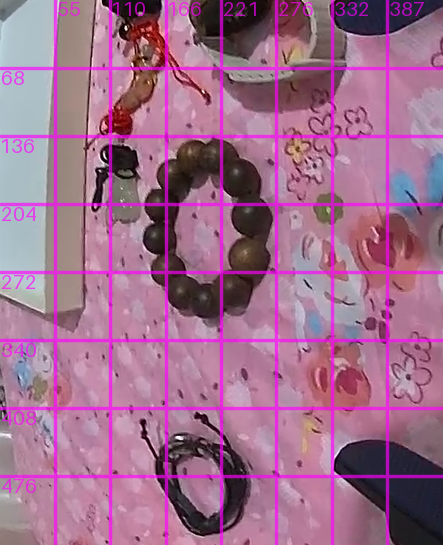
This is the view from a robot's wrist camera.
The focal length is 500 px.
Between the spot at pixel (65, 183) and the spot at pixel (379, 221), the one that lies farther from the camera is the spot at pixel (65, 183).
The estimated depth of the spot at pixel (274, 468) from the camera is 0.240 m.
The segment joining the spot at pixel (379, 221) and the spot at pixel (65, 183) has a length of 0.248 m.
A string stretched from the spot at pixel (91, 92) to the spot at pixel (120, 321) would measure 0.177 m.
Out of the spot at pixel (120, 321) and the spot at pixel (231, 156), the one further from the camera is the spot at pixel (120, 321).
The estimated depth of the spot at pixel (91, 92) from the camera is 0.359 m.
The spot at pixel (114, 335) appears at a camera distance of 0.349 m.
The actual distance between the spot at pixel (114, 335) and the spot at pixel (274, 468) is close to 0.160 m.
